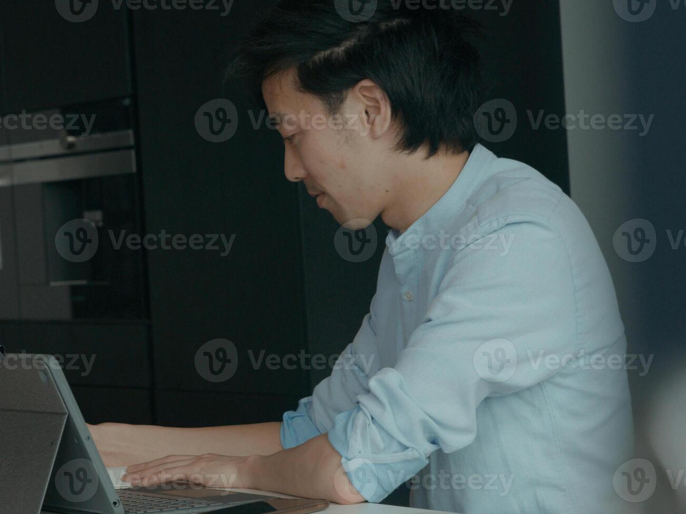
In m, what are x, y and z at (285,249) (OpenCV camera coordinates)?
(-0.14, -0.02, 2.39)

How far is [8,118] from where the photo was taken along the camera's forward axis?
3.07 meters

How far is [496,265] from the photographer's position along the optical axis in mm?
1097

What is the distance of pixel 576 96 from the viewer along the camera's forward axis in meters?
1.69

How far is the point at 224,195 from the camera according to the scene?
2.53 m

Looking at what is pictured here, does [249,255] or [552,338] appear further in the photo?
[249,255]

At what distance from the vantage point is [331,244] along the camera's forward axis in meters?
2.38

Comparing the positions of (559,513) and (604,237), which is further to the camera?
(604,237)

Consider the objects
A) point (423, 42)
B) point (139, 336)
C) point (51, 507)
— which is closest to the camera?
point (51, 507)

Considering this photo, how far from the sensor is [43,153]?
2.96 meters

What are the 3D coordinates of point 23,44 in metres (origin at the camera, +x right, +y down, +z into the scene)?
(-0.99, -0.66, 3.01)

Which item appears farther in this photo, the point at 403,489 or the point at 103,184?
the point at 103,184

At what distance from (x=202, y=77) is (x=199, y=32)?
12 centimetres

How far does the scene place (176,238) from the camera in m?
2.64

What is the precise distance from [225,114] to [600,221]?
1152 millimetres

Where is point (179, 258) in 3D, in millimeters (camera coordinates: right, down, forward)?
(-446, 5, 2642)

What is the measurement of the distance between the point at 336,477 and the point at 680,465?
0.60 metres

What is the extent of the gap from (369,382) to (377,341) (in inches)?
15.7

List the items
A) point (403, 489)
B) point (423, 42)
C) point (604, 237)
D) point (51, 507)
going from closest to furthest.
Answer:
point (51, 507) < point (423, 42) < point (604, 237) < point (403, 489)

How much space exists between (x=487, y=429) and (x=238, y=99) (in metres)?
1.48

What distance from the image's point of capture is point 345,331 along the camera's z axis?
7.83 feet

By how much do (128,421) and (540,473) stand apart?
183 centimetres

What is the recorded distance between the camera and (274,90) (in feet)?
4.25
